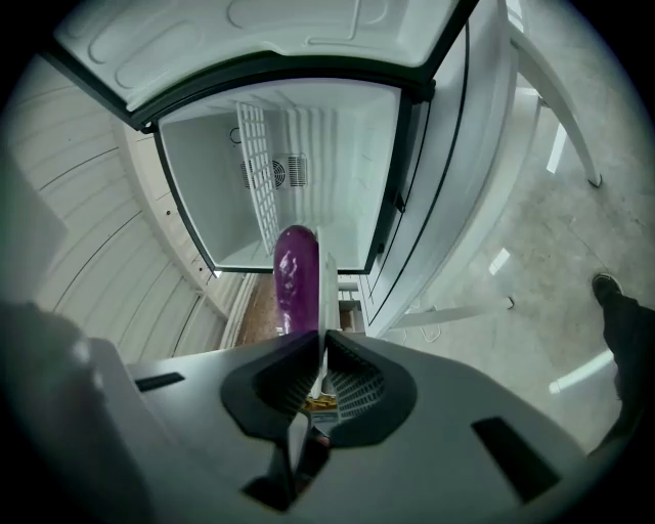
The open fridge at (x=337, y=173) — depth? Use millimeters. Answer: 431
Find out if the point at (x=253, y=270) is farther than 200 mm from the camera
True or false? Answer: True.
Depth estimate for the point at (x=417, y=155), please. Use millimeters. Answer: 216
Say how far the point at (x=253, y=270) is from the open fridge at (x=337, y=173). Use millimeters. Answer: 375
